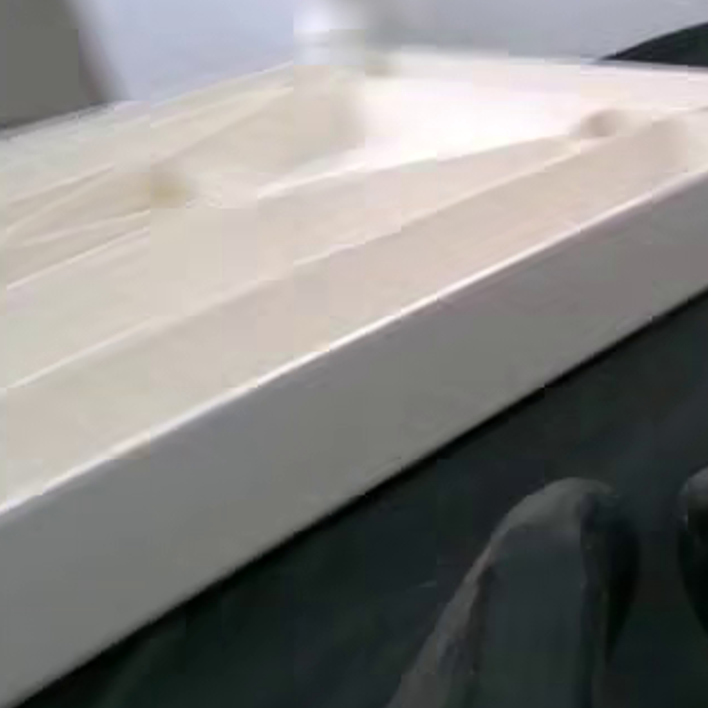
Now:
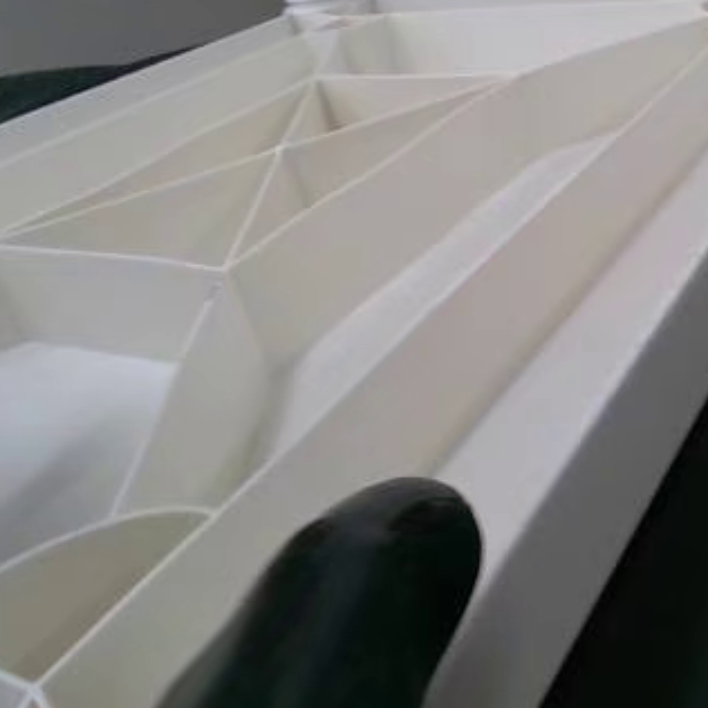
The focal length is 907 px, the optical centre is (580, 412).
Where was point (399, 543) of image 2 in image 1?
on the gripper
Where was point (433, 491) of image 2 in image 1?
on the gripper
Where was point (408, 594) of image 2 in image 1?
on the gripper
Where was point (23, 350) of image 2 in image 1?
out of view
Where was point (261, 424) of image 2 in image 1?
out of view
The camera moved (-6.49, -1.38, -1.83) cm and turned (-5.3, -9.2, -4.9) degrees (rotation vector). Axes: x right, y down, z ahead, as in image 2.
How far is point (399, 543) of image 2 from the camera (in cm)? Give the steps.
In image 1: it moves with the camera, so can't triangulate
Depth by eye ≈ 8.0 cm
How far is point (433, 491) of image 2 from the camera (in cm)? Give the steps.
In image 1: it moves with the camera, so can't triangulate
Depth by eye ≈ 9.4 cm
